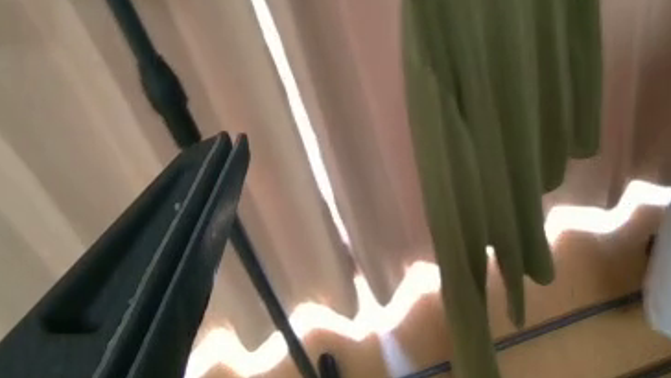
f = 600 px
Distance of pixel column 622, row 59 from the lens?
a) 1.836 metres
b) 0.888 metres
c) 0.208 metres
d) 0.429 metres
b) 0.888 metres
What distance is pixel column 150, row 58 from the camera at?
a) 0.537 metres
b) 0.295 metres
a) 0.537 metres
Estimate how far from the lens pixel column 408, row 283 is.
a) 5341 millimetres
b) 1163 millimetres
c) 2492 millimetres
b) 1163 millimetres
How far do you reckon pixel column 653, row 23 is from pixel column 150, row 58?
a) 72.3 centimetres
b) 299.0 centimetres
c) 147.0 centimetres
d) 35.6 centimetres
a) 72.3 centimetres
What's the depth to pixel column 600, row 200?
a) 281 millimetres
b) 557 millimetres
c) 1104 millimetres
c) 1104 millimetres
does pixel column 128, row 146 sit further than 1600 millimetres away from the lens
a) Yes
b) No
b) No
